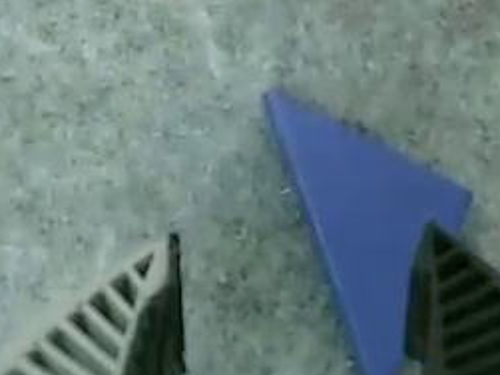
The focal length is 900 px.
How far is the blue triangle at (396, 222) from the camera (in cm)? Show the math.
True size ~ 3.4 cm
Edges: (320, 250), (472, 195)
Size in pixels = sqrt((472 - 320)**2 + (250 - 195)**2) = 162 px
Depth = focal length * true size / size in pixels = 900 * 3.4 / 162 = 18.9 cm
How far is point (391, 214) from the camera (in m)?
0.183
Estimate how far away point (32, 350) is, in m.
0.101
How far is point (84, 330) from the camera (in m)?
0.107
